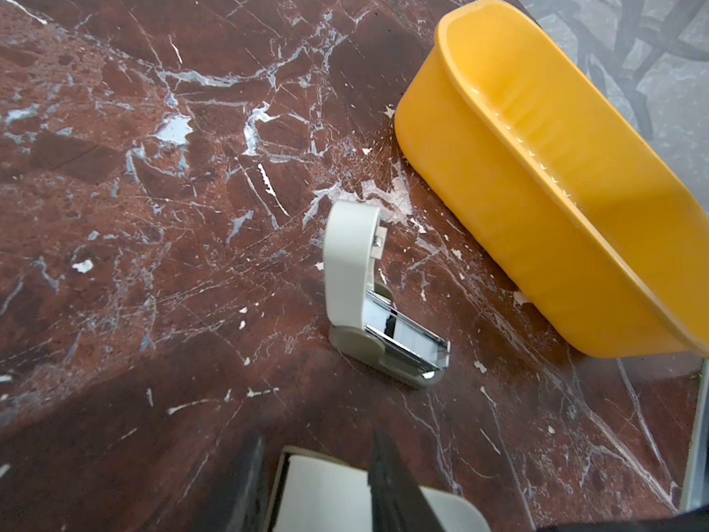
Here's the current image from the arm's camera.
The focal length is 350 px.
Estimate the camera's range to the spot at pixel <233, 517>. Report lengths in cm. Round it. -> Around 6 centimeters
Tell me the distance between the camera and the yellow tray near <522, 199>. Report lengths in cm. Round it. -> Around 21 centimeters
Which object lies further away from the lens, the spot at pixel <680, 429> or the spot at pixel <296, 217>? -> The spot at pixel <680, 429>
